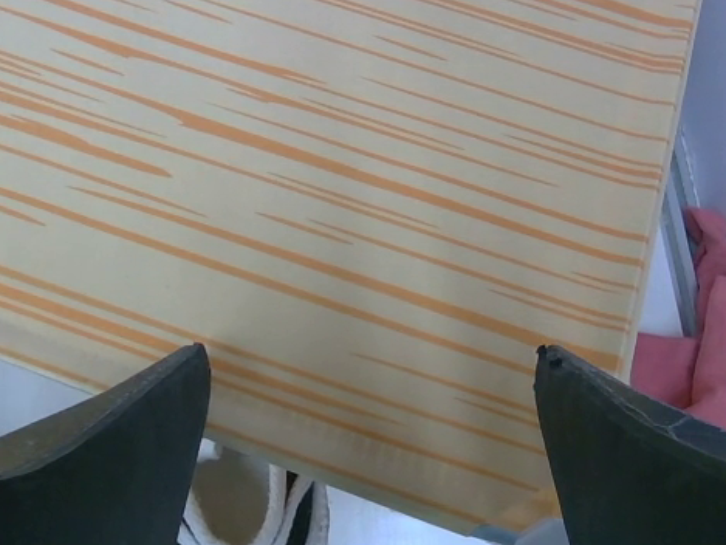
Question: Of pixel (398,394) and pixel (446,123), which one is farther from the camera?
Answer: pixel (446,123)

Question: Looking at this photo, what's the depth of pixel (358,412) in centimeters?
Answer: 15.5

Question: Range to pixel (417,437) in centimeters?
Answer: 15.4

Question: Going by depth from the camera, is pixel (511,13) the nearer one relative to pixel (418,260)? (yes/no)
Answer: No

